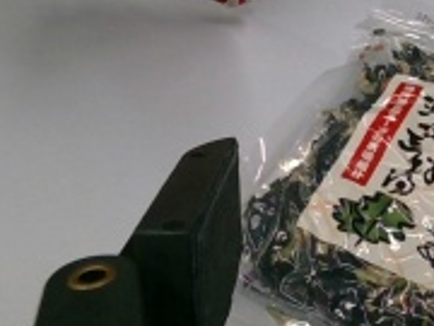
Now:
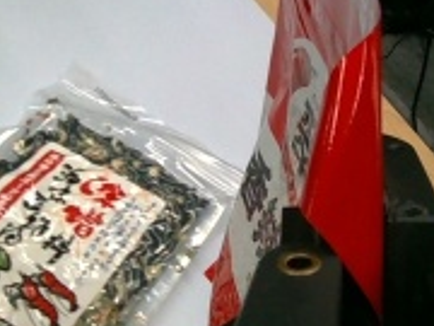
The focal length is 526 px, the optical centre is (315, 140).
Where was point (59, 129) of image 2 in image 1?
[398, 60]
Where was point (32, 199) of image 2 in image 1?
[406, 138]
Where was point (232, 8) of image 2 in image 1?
out of view
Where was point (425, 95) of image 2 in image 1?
out of view
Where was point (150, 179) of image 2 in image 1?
out of view
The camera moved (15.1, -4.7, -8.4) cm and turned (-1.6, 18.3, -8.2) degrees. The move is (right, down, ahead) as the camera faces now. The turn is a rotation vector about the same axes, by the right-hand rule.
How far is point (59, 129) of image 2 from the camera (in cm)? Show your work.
Match in image 1: (398, 60)
Lens distortion: small
With the camera's turn undone = (398, 60) rotated by (1.6, -18.3, 8.2) degrees = (241, 46)
Disparity in x = 241 − 59 = 182 px
Pixels from centre = 241 − 315 = -74 px
Depth = (focal length × move right − pixels from centre × move ahead) / disparity = (526 × 15.1 − (-74) × (-8.4)) / 182 = (7942.6 − 621.6) / 182 = 7321 / 182 = 40.2 cm
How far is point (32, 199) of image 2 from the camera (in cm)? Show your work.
Match in image 1: (406, 138)
Lens distortion: small
With the camera's turn undone = (406, 138) rotated by (1.6, -18.3, 8.2) degrees = (238, 124)
Disparity in x = 238 − 32 = 206 px
Pixels from centre = 238 − 315 = -77 px
Depth = (focal length × move right − pixels from centre × move ahead) / disparity = (526 × 15.1 − (-77) × (-8.4)) / 206 = (7942.6 − 646.8) / 206 = 7295.8 / 206 = 35.4 cm
